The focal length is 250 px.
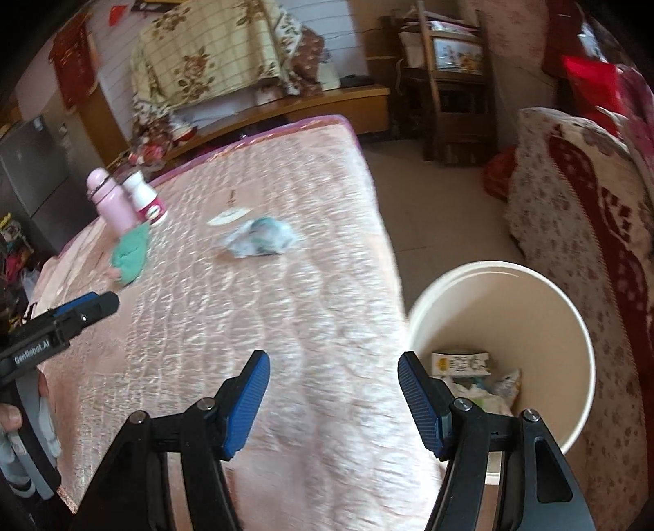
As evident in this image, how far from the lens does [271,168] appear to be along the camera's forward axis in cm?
38.9

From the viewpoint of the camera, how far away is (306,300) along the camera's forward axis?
20.3 cm

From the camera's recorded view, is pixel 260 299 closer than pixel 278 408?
No

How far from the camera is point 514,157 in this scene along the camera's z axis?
770mm

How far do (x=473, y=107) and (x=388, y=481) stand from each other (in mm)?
1523

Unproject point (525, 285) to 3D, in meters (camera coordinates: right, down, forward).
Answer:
(0.263, -0.003, 0.266)

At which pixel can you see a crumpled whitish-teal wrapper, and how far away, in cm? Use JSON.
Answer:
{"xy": [259, 237], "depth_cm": 22.2}

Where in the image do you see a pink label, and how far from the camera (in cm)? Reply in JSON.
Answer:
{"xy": [152, 210], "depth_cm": 35.3}

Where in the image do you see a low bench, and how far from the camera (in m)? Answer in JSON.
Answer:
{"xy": [285, 110], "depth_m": 1.068}

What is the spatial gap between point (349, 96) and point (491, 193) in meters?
0.850

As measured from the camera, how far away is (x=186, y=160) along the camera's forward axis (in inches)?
47.44

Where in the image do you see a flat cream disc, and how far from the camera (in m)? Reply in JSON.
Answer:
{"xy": [229, 216], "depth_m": 0.316}

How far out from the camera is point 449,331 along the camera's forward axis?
39.4 cm

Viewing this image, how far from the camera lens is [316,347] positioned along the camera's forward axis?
17.5 centimetres

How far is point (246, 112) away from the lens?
1198 mm

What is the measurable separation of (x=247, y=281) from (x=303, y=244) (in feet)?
0.213

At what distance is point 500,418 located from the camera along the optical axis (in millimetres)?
65

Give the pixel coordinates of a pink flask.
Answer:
(110,198)

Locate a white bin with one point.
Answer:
(568,326)

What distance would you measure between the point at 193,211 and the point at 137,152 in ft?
4.800

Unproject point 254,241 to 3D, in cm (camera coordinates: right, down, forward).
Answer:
(-7.2, -4.3, 22.5)

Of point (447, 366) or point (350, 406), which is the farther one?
point (447, 366)

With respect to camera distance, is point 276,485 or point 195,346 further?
point 195,346
